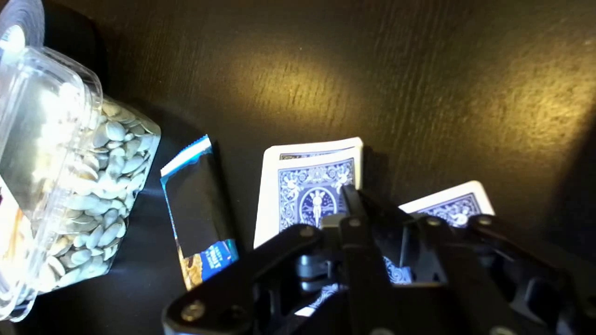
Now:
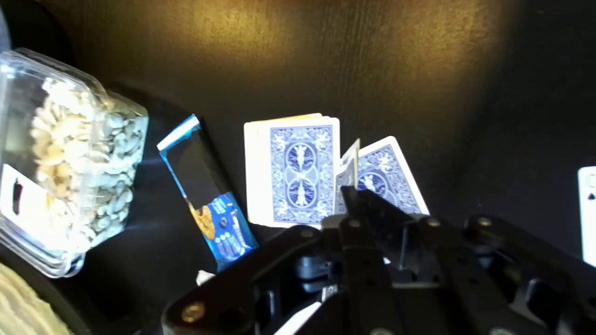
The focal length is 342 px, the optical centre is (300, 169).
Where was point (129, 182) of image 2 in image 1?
[125, 213]
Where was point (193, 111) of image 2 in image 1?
[207, 132]
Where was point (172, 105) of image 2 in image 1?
[188, 125]
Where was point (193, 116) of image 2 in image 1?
[206, 137]
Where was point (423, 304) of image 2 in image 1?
on the gripper
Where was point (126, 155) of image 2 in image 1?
[124, 177]
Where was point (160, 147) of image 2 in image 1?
[163, 172]
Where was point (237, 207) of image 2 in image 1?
hidden
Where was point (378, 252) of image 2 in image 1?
on the gripper
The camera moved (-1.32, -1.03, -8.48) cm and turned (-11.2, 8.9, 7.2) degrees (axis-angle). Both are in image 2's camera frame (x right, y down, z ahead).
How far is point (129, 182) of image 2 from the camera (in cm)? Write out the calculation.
Same point in image 1: (125, 213)
Lens distortion: small
Corrected for the turn = (125, 213) rotated by (11.2, -8.9, -7.2) degrees = (58, 174)
Disparity in x = 58 − 129 = -71 px
Pixels from centre = 58 − 300 = -242 px
Depth = (focal length × move right − pixels from centre × move ahead) ÷ disparity = (342 × (-1.32) − (-242) × (-8.48)) ÷ (-71) = (-451.44 − 2052.16) ÷ (-71) = -2503.6 ÷ (-71) = 35.3 cm
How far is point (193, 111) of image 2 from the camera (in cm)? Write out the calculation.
Same point in image 1: (207, 132)
Lens distortion: small
Corrected for the turn = (207, 132) rotated by (11.2, -8.9, -7.2) degrees = (133, 75)
Disparity in x = 133 − 193 = -60 px
Pixels from centre = 133 − 300 = -167 px
Depth = (focal length × move right − pixels from centre × move ahead) ÷ disparity = (342 × (-1.32) − (-167) × (-8.48)) ÷ (-60) = (-451.44 − 1416.16) ÷ (-60) = -1867.6 ÷ (-60) = 31.1 cm
